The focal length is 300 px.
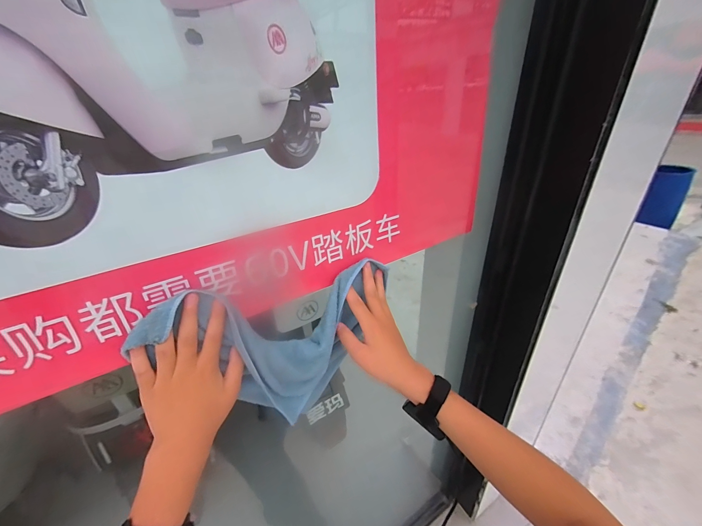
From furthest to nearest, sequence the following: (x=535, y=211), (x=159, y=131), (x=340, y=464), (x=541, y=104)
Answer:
1. (x=340, y=464)
2. (x=535, y=211)
3. (x=541, y=104)
4. (x=159, y=131)

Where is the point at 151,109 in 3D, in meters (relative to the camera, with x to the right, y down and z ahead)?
(-0.183, -0.141, 0.274)

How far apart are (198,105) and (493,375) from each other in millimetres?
871

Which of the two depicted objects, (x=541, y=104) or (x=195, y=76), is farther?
(x=541, y=104)

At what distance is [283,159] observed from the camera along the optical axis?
14.13 inches

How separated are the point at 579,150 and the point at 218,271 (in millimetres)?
607

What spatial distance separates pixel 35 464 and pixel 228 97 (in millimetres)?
1784

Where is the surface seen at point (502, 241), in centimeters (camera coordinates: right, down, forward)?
(33.7, -4.8, 66.2)

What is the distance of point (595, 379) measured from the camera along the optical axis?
1.558 metres

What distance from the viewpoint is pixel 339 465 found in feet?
3.987

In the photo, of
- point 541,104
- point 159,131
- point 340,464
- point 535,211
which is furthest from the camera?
point 340,464

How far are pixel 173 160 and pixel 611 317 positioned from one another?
90.58 inches

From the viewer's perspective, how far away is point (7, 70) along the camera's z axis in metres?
0.224

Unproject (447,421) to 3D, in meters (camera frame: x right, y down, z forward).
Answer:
(0.126, 0.209, 0.392)

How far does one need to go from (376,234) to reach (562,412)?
1613mm

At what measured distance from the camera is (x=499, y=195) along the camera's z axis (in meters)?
0.629

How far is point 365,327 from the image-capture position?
434 millimetres

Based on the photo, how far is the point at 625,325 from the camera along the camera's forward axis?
1.739 metres

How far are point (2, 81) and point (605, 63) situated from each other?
710 mm

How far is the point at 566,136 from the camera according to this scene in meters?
0.521

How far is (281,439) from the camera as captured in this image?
1.254m

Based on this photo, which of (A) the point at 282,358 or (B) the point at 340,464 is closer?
(A) the point at 282,358

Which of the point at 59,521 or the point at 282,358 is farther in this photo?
the point at 59,521
